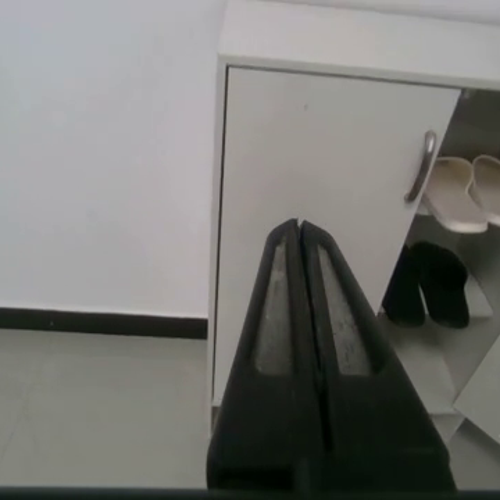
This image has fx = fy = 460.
| grip width for the black slipper at <440, 270> | 3.0 inches. |
| point-to-point distance the slim metal handle at <413, 193>–the black slipper at <440, 270> | 12.6 inches. |
| the slim metal handle z-depth | 19.3 inches. |
| the black slipper at <440, 270> z distance from camera | 30.1 inches. |
